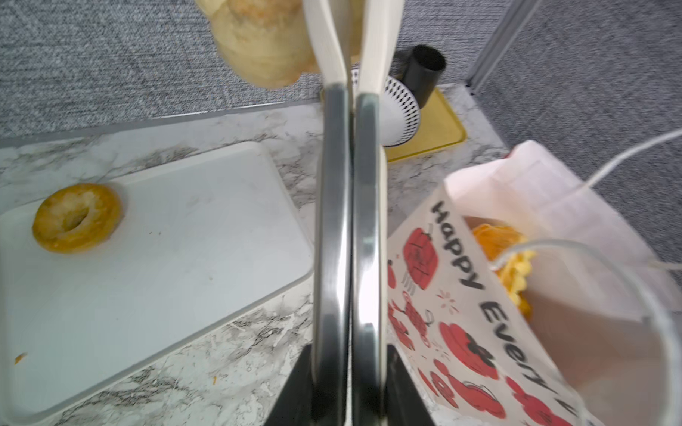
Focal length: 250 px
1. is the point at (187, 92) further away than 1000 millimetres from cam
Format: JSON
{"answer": false}
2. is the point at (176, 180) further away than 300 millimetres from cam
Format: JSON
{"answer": true}
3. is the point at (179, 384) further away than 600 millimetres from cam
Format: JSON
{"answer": false}
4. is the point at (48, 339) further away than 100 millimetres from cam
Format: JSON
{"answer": true}
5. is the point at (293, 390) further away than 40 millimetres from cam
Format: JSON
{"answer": true}
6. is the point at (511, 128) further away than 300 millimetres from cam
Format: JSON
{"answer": true}
